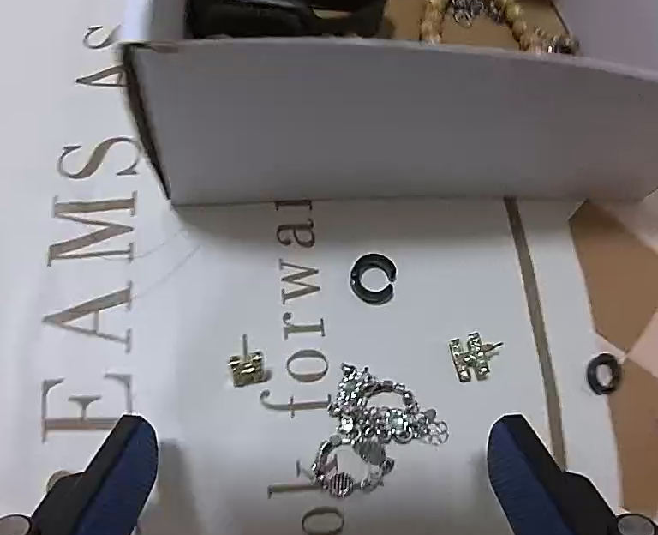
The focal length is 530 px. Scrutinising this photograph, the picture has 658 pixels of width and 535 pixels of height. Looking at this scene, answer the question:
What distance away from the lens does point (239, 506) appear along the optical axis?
128 millimetres

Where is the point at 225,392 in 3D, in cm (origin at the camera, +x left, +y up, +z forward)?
(2.8, -3.4, 13.8)

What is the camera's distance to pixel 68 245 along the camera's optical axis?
0.147m

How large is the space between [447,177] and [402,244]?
0.025m

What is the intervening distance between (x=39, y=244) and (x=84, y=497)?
9.3 centimetres

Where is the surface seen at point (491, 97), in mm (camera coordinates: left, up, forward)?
(-39, 41, 118)

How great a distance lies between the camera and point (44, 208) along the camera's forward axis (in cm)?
15.0

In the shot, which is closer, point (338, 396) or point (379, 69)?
point (379, 69)

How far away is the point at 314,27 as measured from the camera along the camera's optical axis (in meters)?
0.157

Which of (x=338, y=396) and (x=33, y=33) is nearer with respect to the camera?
(x=338, y=396)

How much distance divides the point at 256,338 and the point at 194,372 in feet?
0.066

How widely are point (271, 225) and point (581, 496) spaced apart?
0.113 metres

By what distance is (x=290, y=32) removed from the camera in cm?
15.5

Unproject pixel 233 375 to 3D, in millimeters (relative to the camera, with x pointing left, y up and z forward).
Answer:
(26, -29, 140)

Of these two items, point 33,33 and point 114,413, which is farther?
point 33,33

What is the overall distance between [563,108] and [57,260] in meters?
0.150

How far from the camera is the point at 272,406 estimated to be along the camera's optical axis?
0.139m

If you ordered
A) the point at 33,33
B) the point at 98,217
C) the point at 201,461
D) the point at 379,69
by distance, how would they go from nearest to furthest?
the point at 379,69, the point at 201,461, the point at 98,217, the point at 33,33

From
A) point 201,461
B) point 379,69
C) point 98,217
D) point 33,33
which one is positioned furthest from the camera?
point 33,33

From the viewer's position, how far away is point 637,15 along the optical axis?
16.5 cm

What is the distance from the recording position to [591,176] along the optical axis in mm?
162

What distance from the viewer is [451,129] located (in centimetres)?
13.1

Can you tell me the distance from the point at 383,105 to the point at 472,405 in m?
0.088
